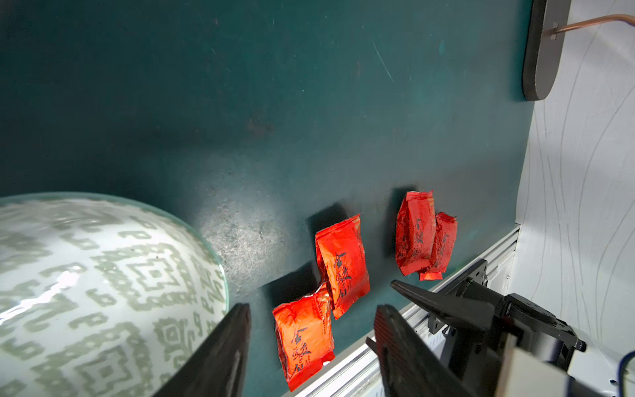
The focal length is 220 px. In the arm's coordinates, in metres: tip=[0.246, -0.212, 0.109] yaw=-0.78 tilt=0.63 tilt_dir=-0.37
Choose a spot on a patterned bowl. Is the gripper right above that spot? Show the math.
Patterned bowl: pixel (115, 294)
Going straight down, the gripper lands at: (244, 235)
Offset right in the picture ≈ -0.079 m
Offset up in the picture ≈ -0.012 m
Picture right, in the arm's axes = (cos(yaw), sin(yaw)) = (cos(-0.78), sin(-0.78)) = (0.711, -0.703)
Picture up, in the arm's axes = (-sin(yaw), cos(yaw)) = (0.703, 0.711)
Move = offset right × picture right + offset up × picture up = -0.079 × (0.711, -0.703) + (-0.012) × (0.703, 0.711) = (-0.065, 0.047) m
New position = tip + move = (0.246, -0.212) + (-0.065, 0.047) = (0.181, -0.165) m
Distance to move = √((-0.065)² + 0.047²) = 0.080 m
Lined up (within 0.02 m)? 0.080 ≥ 0.02, so no
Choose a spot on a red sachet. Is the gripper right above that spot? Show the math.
Red sachet: pixel (338, 240)
Going straight down, the gripper lands at: (244, 235)
Offset right in the picture ≈ 0.082 m
Offset up in the picture ≈ -0.019 m
Picture right, in the arm's axes = (cos(yaw), sin(yaw)) = (cos(-0.78), sin(-0.78)) = (0.711, -0.703)
Picture up, in the arm's axes = (-sin(yaw), cos(yaw)) = (0.703, 0.711)
Move = offset right × picture right + offset up × picture up = 0.082 × (0.711, -0.703) + (-0.019) × (0.703, 0.711) = (0.045, -0.071) m
New position = tip + move = (0.246, -0.212) + (0.045, -0.071) = (0.291, -0.283) m
Distance to move = √(0.045² + (-0.071)²) = 0.084 m
Lined up (within 0.02 m)? 0.084 ≥ 0.02, so no
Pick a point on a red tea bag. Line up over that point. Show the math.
Red tea bag: pixel (303, 317)
Going straight down, the gripper lands at: (244, 235)
Offset right in the picture ≈ 0.038 m
Offset up in the picture ≈ -0.074 m
Picture right, in the arm's axes = (cos(yaw), sin(yaw)) = (cos(-0.78), sin(-0.78)) = (0.711, -0.703)
Picture up, in the arm's axes = (-sin(yaw), cos(yaw)) = (0.703, 0.711)
Move = offset right × picture right + offset up × picture up = 0.038 × (0.711, -0.703) + (-0.074) × (0.703, 0.711) = (-0.025, -0.079) m
New position = tip + move = (0.246, -0.212) + (-0.025, -0.079) = (0.221, -0.291) m
Distance to move = √((-0.025)² + (-0.079)²) = 0.083 m
Lined up before the move (within 0.02 m)? 0.083 ≥ 0.02, so no
